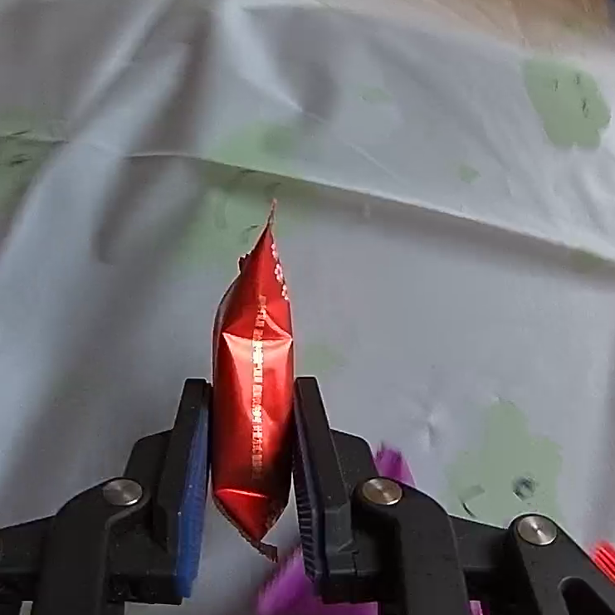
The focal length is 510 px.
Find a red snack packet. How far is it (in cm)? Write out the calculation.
Pixel: (252, 325)
Edge pixels: (213, 382), (293, 384)
Apparent size = √((293 - 213)² + (384 - 382)²) = 80 px
Actual size ≈ 1.6 cm
Depth = focal length · actual size / apparent size = 510 · 1.6 / 80 = 10.2 cm
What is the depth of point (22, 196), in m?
0.198
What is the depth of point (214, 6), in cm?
22.8
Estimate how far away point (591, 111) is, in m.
0.180
